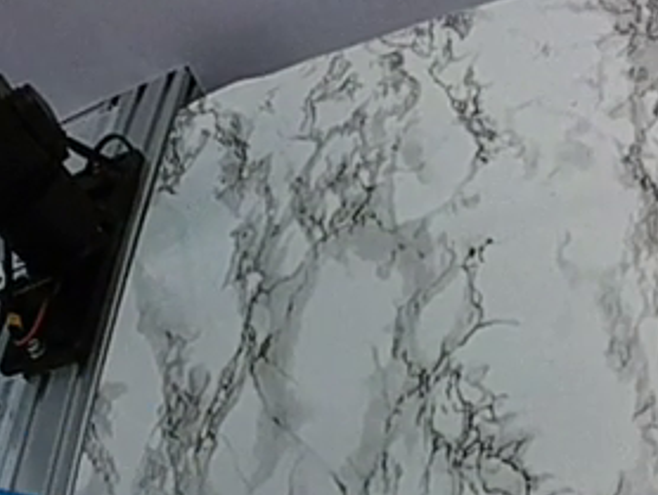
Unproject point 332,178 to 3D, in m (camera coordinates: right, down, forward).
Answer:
(0.002, -0.041, 0.485)

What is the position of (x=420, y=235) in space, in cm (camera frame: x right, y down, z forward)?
(4.7, -0.6, 42.0)

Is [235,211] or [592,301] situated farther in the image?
[235,211]

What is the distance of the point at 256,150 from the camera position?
1.792 ft

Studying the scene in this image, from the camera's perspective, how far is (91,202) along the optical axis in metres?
0.537

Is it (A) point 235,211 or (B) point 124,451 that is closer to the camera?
(B) point 124,451

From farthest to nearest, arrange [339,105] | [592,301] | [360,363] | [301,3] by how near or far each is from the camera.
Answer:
[301,3] → [339,105] → [360,363] → [592,301]

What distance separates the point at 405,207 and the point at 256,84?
227 millimetres

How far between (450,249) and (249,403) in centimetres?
12.4

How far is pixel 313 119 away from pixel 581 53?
0.588 ft

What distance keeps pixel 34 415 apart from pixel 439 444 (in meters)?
0.250

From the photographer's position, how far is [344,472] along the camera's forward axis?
0.333 metres

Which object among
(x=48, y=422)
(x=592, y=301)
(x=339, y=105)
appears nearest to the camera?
(x=592, y=301)

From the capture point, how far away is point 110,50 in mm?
697

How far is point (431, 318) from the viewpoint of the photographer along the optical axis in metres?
0.376

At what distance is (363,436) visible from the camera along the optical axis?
34.2 centimetres

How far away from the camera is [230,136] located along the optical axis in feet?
1.893

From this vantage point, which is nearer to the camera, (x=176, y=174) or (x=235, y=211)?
(x=235, y=211)

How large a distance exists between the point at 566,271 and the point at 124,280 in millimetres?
277

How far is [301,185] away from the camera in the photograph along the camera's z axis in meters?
0.493

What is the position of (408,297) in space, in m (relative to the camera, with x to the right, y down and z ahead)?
(0.038, 0.024, 0.392)

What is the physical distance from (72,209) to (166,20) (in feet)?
0.780

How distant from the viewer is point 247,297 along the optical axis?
1.448ft
